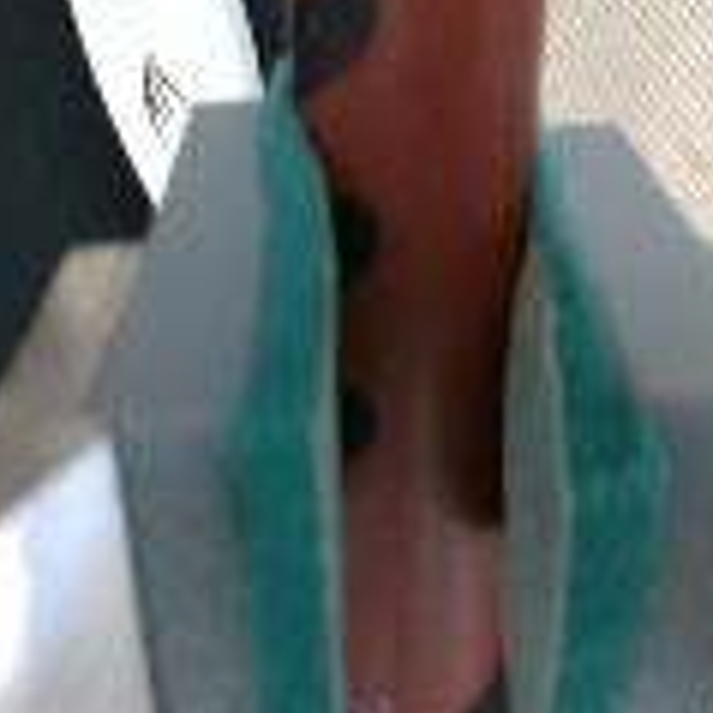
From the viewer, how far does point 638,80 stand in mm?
177

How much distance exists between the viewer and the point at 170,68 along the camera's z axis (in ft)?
0.523

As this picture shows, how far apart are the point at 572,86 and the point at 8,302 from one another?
140mm

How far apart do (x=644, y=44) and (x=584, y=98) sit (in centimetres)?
1.6

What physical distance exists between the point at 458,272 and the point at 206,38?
11.2 centimetres

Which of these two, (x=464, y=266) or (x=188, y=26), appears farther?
(x=188, y=26)

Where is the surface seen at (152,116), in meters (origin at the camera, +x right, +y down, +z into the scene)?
(-0.045, -0.040, 0.163)

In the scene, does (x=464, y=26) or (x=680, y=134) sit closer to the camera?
(x=464, y=26)

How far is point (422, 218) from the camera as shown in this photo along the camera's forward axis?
0.201 ft

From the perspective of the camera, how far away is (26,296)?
17.6cm

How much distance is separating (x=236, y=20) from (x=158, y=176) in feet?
0.106

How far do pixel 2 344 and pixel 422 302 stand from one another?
0.148 m

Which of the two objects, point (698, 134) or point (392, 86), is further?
point (698, 134)

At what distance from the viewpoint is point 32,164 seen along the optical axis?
0.541 feet

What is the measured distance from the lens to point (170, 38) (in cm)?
15.7

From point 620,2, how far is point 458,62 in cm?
13.2

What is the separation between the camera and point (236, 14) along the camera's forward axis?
0.504 ft

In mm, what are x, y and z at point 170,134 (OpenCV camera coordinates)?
(-42, -37, 164)

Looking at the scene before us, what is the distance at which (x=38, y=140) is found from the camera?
16.3 cm

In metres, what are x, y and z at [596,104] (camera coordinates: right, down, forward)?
(0.058, -0.046, 0.178)

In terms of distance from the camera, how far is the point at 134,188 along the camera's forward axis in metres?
0.170
